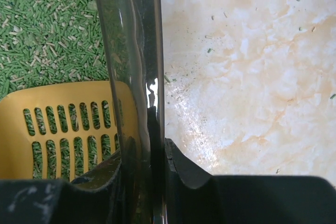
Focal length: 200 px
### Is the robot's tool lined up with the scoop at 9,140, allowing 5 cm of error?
No.

